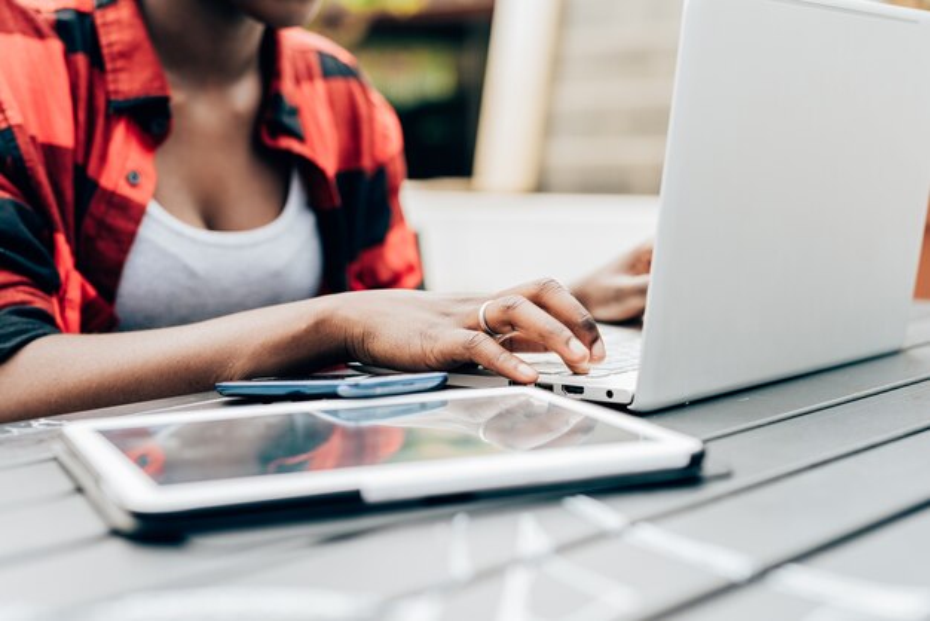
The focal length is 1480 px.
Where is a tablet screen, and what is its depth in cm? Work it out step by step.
Location: (355, 439)
Edges: (124, 452), (645, 439)
Span in the image = √((645 - 124)² + (452 - 439)²) = 521 px
True span ≈ 22.0 cm
Depth = focal length × true span / span in the image = 1480 × 22.0 / 521 = 62.5 cm
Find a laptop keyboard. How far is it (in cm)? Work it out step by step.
Location: (605, 369)
Edges: (531, 366), (641, 348)
Span in the image = √((641 - 531)² + (366 - 348)²) = 111 px
True span ≈ 6.3 cm
Depth = focal length × true span / span in the image = 1480 × 6.3 / 111 = 84.0 cm
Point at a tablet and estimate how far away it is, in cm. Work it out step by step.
Location: (357, 455)
Edges: (67, 468), (696, 441)
Span in the image = √((696 - 67)² + (468 - 441)²) = 630 px
True span ≈ 25.7 cm
Depth = focal length × true span / span in the image = 1480 × 25.7 / 630 = 60.4 cm
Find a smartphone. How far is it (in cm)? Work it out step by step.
Location: (335, 385)
Edges: (216, 388), (447, 379)
Span in the image = √((447 - 216)² + (388 - 379)²) = 231 px
True span ≈ 11.5 cm
Depth = focal length × true span / span in the image = 1480 × 11.5 / 231 = 73.7 cm
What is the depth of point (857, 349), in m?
0.878
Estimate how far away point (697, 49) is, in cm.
68.3
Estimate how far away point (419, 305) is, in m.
0.820
